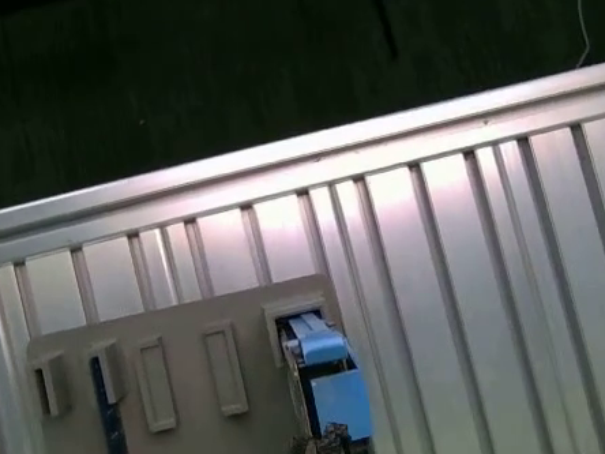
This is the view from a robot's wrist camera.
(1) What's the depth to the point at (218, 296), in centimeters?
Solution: 36 centimetres
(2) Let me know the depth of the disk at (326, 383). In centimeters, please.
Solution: 21 centimetres
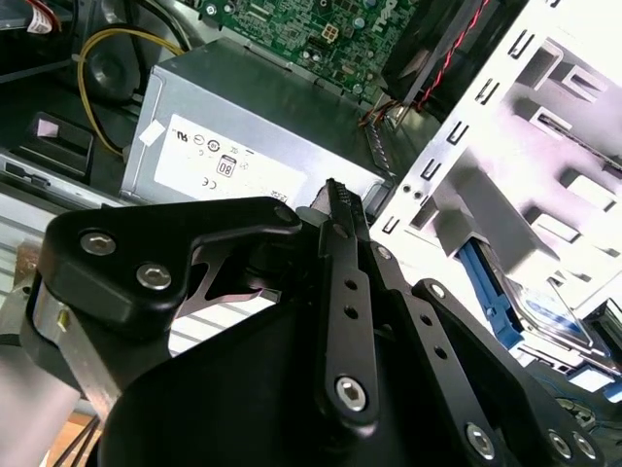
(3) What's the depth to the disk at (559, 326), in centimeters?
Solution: 30 centimetres
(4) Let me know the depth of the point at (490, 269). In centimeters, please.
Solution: 33 centimetres
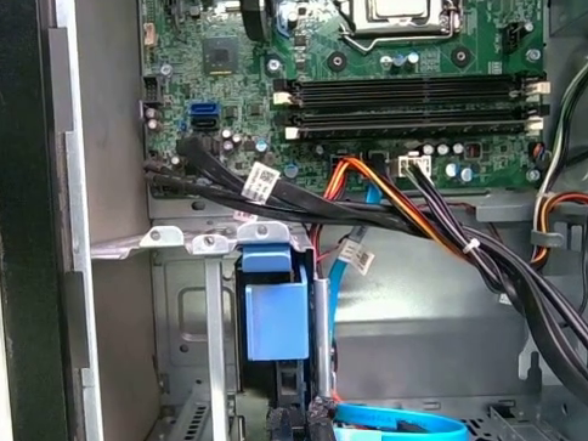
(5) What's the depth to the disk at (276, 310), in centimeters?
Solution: 16 centimetres
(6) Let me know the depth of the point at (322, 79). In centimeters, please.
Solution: 30 centimetres
